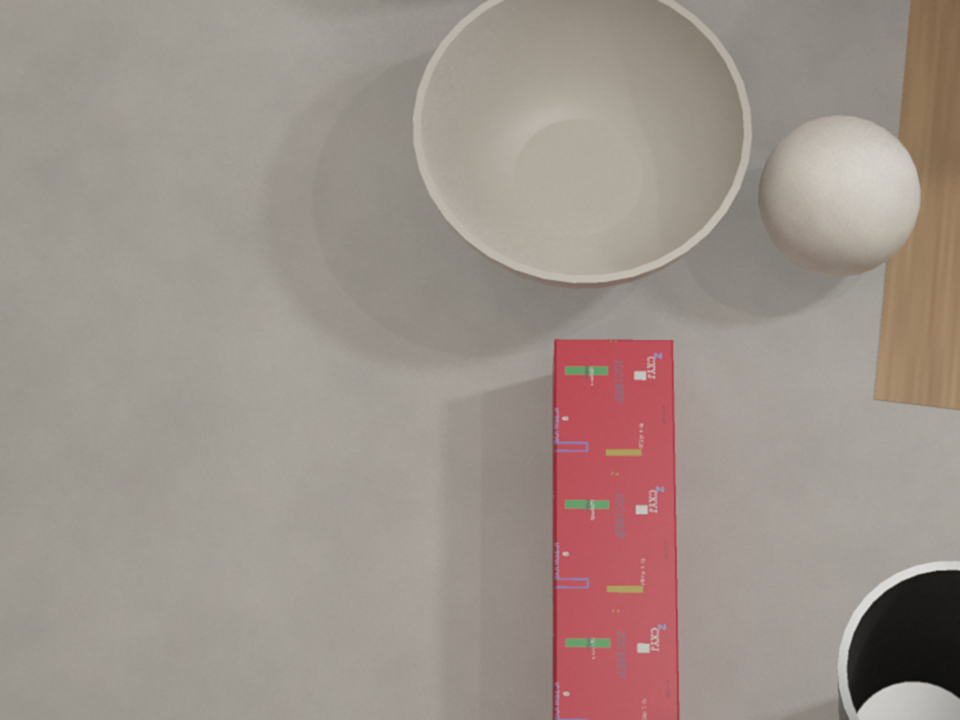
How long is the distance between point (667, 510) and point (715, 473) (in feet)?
0.170

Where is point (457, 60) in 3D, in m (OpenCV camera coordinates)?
(-0.009, -0.118, 1.247)

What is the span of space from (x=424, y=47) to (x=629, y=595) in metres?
0.259

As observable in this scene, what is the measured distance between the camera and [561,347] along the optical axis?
3.950ft

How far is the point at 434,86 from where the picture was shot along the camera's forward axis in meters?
1.237

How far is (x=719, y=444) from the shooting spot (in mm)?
1231

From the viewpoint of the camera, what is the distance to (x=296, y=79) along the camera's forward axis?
4.222ft

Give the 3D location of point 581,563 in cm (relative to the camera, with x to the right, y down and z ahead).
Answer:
(3.8, 7.5, 117.3)

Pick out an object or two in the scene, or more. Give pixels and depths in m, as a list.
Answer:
- bowl (582,136): 1.273 m

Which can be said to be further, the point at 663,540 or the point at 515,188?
the point at 515,188

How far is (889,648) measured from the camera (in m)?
1.154

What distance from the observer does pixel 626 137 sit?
127.3cm

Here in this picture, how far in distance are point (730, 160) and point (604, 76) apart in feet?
0.237

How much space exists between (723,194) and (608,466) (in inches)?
4.74

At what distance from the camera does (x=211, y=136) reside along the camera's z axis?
4.192ft

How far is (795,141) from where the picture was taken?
1218 millimetres

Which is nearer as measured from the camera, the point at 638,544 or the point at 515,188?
the point at 638,544
